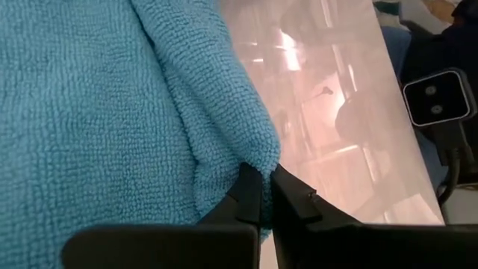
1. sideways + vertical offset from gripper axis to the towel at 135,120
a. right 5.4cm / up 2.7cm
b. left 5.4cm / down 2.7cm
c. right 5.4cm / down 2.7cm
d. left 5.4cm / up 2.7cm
d.
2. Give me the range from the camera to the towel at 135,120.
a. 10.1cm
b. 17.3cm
a.
